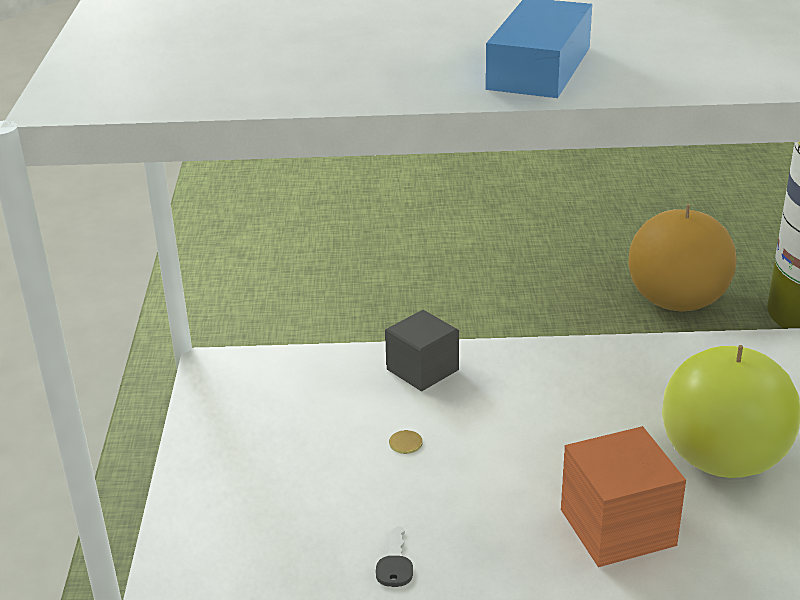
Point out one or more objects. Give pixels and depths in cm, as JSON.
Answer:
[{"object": "key", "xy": [394, 563], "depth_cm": 62.8}, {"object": "cube", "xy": [422, 350], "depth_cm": 74.0}]

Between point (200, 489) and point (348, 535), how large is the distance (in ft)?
0.314

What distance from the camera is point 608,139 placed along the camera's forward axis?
0.454 m

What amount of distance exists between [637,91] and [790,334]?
39.5cm

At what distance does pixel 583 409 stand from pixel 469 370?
8.1 cm

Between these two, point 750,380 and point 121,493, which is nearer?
point 750,380

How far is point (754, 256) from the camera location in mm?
918

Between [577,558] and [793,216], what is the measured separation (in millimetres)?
305

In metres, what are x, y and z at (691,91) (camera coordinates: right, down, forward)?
(0.112, -0.080, 0.458)

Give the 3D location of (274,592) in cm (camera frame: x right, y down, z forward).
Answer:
(-6.5, 15.2, 61.7)

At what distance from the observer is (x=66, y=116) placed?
454mm

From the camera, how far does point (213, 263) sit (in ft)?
3.053

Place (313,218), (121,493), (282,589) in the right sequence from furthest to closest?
(313,218)
(121,493)
(282,589)

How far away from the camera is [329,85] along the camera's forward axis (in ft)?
1.550

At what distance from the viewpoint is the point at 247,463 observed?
2.308ft

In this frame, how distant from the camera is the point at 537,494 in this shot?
2.212ft

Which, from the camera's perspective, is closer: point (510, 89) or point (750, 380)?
point (510, 89)

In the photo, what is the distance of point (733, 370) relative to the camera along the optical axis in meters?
0.652
